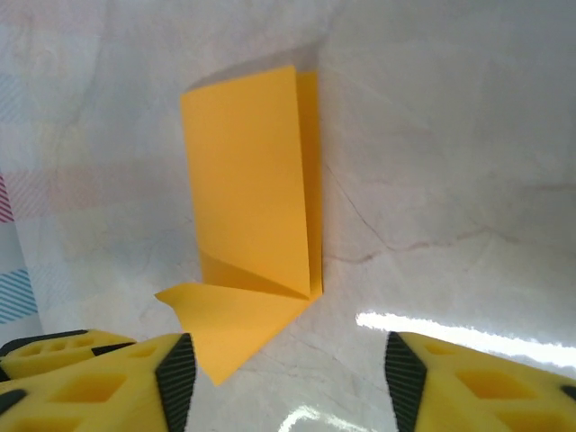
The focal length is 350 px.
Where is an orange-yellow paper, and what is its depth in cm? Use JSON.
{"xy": [250, 126], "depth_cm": 17.0}
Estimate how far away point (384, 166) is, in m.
0.13
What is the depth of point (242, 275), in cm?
19.9
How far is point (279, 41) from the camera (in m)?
0.15
